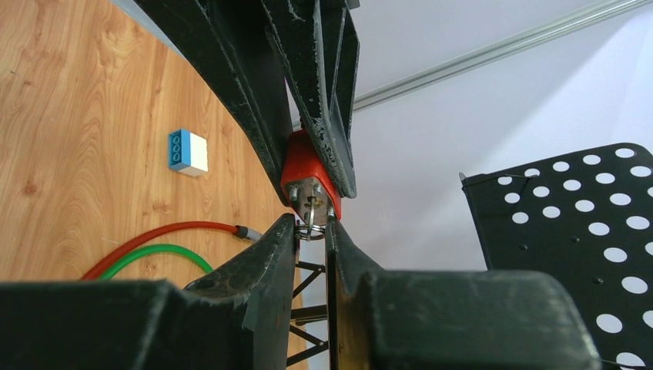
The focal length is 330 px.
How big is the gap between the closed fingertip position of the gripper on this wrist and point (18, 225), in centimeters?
36.6

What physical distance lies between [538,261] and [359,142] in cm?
54.2

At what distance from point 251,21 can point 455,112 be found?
785 millimetres

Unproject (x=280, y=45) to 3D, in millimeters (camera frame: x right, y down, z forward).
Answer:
(-14, -44, 106)

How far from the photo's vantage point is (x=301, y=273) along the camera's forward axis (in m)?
0.84

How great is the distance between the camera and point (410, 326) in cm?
3.1

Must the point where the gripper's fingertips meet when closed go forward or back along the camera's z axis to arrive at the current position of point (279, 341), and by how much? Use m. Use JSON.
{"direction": "back", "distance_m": 0.060}

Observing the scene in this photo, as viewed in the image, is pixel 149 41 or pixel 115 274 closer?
pixel 115 274

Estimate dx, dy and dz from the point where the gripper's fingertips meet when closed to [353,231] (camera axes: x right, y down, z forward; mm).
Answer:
(82, 104, 686)

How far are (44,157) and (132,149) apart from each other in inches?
4.70

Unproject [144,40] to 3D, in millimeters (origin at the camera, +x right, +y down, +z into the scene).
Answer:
(-312, -249, 573)

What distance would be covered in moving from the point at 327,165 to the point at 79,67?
0.49 meters

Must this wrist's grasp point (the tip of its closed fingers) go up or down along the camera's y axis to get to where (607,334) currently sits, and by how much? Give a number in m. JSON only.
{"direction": "down", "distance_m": 0.152}

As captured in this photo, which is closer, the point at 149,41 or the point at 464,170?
the point at 149,41

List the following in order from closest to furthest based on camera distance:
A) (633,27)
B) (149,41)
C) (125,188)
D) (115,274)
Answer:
(115,274) < (125,188) < (149,41) < (633,27)

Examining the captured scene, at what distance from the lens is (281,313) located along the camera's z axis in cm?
9.3

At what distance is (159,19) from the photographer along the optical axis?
10.2 centimetres

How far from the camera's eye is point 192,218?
0.56 meters

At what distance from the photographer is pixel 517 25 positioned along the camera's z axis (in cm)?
75.8

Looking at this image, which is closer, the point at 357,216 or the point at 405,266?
the point at 405,266

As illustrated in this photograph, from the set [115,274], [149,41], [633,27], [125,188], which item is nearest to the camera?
[115,274]

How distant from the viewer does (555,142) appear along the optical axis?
2.296ft

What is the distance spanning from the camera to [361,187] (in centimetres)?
86.5

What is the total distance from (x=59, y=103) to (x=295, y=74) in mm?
445

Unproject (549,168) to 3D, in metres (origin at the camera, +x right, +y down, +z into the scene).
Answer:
(0.378, -0.024, 0.548)

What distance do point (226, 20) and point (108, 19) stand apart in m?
0.55

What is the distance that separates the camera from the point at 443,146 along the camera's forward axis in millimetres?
805
